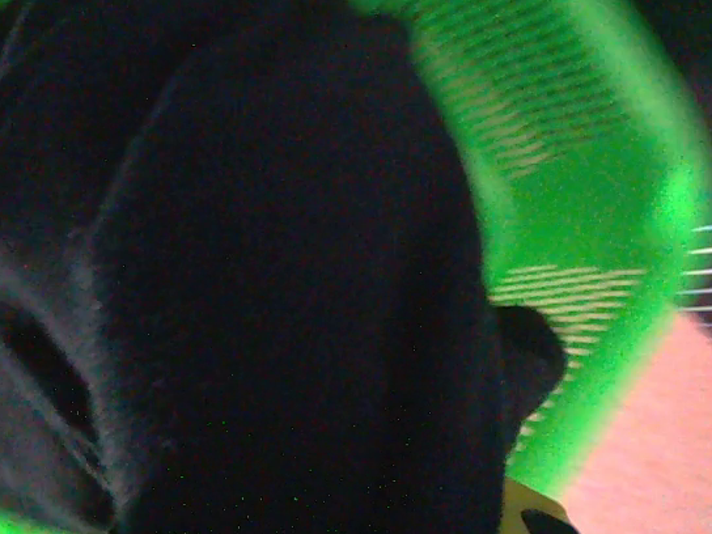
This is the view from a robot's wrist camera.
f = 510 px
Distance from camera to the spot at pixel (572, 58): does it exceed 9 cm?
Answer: yes
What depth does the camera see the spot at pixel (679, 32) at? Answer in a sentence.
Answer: The camera is separated from the spot at pixel (679, 32) by 23.2 cm.
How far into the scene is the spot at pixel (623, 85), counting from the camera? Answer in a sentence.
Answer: The spot at pixel (623, 85) appears at a camera distance of 22.6 cm.
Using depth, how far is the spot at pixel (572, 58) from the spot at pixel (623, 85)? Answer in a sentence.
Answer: In the real scene, the spot at pixel (572, 58) and the spot at pixel (623, 85) are separated by 2.6 cm, point to point.
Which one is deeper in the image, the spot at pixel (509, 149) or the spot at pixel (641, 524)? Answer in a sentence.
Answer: Between the spot at pixel (641, 524) and the spot at pixel (509, 149), the one lying at greater depth is the spot at pixel (641, 524).
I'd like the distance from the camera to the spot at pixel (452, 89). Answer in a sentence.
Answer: From the lens, the spot at pixel (452, 89) is about 28.7 cm away.
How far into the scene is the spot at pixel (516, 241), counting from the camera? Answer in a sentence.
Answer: The photo places the spot at pixel (516, 241) at a depth of 29.9 cm.
